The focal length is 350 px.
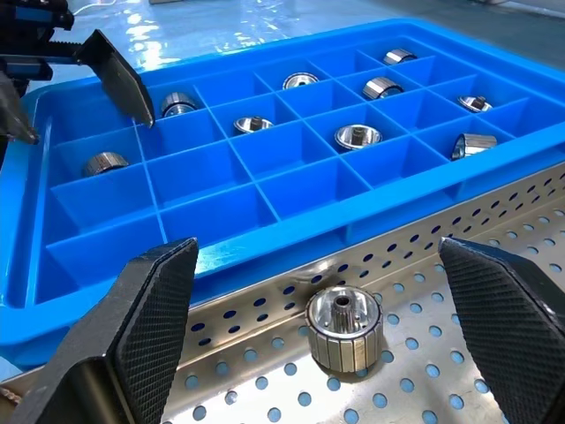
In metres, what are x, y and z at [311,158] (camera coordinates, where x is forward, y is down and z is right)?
(0.252, -0.040, 0.024)

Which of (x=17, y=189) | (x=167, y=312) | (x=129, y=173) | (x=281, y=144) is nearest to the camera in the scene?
(x=167, y=312)

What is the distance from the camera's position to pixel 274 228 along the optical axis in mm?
149

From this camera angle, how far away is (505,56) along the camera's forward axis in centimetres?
27.6

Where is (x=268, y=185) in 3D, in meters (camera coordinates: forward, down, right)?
(0.204, -0.017, -0.006)

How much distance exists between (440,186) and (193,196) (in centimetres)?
15.7

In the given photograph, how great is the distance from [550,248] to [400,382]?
0.444 feet

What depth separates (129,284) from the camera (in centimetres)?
6.9

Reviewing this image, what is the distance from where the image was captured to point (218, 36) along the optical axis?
520 mm

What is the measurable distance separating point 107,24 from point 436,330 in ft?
2.313

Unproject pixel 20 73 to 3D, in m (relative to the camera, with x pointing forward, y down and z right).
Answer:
(0.210, -0.087, -0.160)

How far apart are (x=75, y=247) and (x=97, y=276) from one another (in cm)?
2.4

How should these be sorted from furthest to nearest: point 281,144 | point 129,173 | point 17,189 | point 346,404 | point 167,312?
point 281,144 → point 129,173 → point 17,189 → point 346,404 → point 167,312

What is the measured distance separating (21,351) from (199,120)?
19.4cm

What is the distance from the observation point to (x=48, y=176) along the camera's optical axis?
0.207 m

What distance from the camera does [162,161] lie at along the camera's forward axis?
0.223 metres

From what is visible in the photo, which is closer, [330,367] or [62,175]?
[330,367]

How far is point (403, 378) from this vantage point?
15.9 centimetres

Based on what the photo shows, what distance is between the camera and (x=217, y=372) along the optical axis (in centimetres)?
16.3

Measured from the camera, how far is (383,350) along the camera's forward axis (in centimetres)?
16.9

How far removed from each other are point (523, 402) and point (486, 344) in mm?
14

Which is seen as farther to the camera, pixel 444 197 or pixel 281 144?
pixel 281 144

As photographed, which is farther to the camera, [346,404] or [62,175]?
[62,175]
